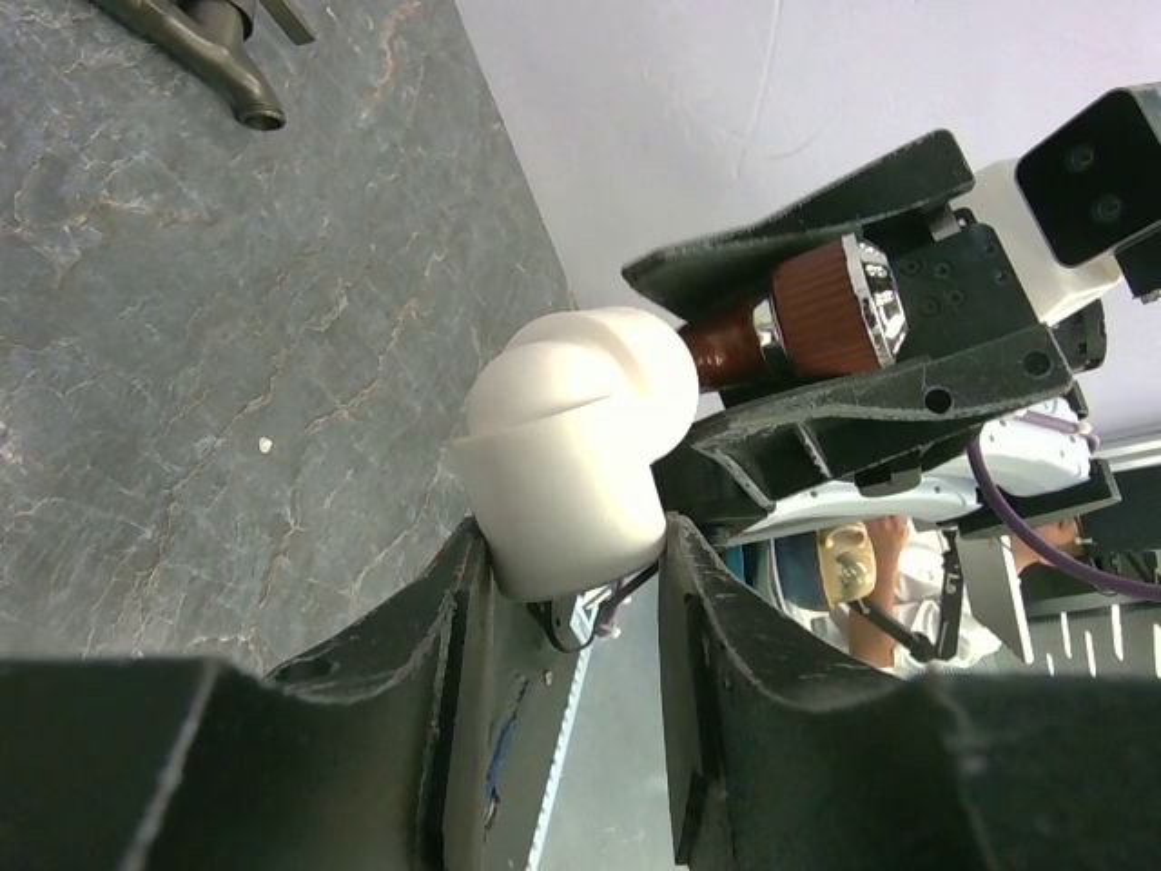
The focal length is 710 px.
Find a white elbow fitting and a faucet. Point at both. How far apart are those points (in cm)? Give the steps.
White elbow fitting: pixel (586, 398), depth ≈ 12.2 cm
Faucet: pixel (204, 35), depth ≈ 29.0 cm
Offset across the image ≈ 22.5 cm
Depth offset = 29.0 - 12.2 = 16.8 cm
Straight-line distance = sqrt(offset across the image^2 + depth offset^2) = sqrt(22.5^2 + 16.8^2) = 28.1 cm
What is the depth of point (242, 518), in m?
0.273
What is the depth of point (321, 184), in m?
0.370
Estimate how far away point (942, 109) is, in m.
0.630
